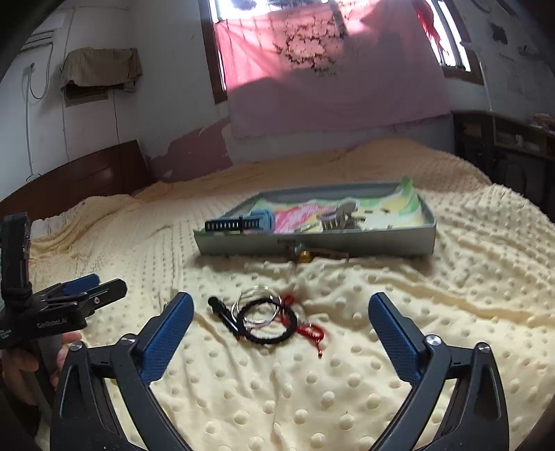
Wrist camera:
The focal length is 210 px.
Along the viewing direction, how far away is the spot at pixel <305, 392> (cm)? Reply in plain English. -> The z-distance from the camera to the spot at pixel <305, 392> is 11.4 cm.
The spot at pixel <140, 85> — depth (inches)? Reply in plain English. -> In camera coordinates, the spot at pixel <140, 85> has a depth of 47.7 in.
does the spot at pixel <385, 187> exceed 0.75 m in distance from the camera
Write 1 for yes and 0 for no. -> 0
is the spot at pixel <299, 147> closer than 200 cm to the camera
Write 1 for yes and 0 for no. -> 1
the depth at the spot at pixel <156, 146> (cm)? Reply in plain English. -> The spot at pixel <156, 146> has a depth from the camera of 147.4 cm.
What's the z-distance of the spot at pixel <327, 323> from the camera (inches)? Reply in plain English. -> The spot at pixel <327, 323> appears at a camera distance of 6.6 in.
